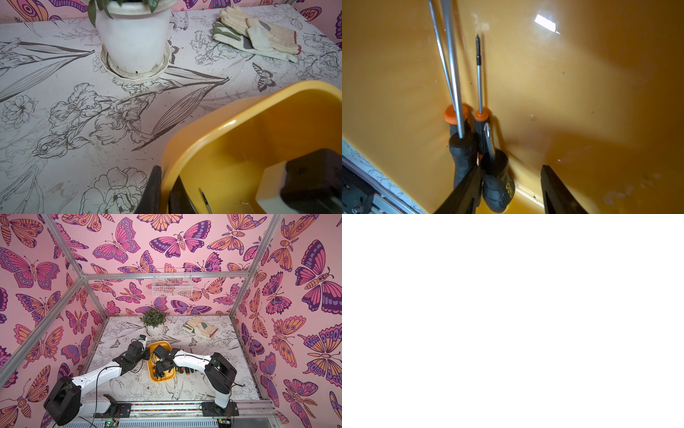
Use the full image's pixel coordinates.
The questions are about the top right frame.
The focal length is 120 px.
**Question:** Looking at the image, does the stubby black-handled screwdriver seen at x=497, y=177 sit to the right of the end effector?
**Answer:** no

